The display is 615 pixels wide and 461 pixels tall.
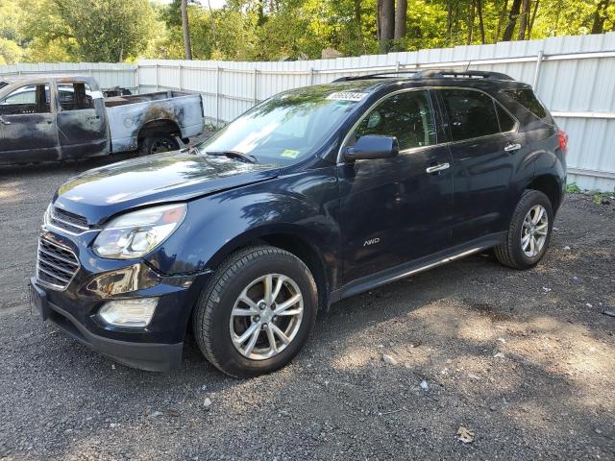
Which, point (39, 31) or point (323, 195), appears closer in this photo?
point (323, 195)

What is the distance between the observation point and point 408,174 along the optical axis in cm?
376

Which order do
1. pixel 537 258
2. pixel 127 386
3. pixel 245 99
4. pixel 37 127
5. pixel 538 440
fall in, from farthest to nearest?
1. pixel 245 99
2. pixel 37 127
3. pixel 537 258
4. pixel 127 386
5. pixel 538 440

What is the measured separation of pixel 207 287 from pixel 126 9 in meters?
38.0

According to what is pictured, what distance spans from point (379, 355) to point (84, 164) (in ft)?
31.9

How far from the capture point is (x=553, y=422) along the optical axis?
2768mm

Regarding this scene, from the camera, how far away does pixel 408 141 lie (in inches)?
152

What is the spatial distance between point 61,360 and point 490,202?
11.9 ft

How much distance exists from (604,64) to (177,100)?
793 cm

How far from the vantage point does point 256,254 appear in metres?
3.02

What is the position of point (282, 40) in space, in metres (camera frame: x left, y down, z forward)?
(1.54, -11.95, 31.23)

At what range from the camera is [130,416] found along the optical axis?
282cm

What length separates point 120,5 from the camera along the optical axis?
115ft

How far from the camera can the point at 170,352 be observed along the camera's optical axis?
284 cm

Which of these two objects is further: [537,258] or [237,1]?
[237,1]

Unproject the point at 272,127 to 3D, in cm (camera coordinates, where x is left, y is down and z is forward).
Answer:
(29, -84, 404)

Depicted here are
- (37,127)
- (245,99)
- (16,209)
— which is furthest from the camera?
(245,99)

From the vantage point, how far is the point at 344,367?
3320mm

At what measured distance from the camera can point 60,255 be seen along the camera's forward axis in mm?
2996

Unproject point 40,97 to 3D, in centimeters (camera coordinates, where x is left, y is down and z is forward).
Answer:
(511, -255, 950)

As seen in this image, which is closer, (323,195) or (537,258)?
(323,195)

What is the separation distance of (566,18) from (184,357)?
25.2 metres

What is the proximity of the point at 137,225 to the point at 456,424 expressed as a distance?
6.90ft
